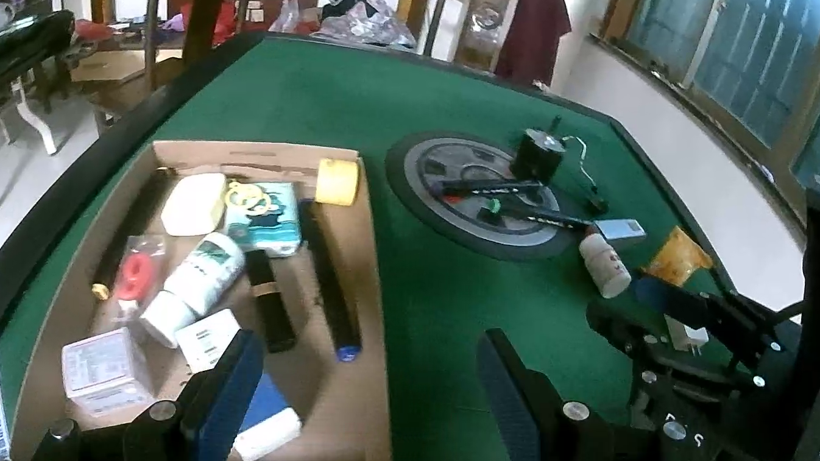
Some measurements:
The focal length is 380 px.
Input: How wide is the yellow tape roll seen at x=335, y=176 where the fingers would close on it? Tell me briefly.
Output: The width of the yellow tape roll seen at x=335, y=176 is 3.3 centimetres.
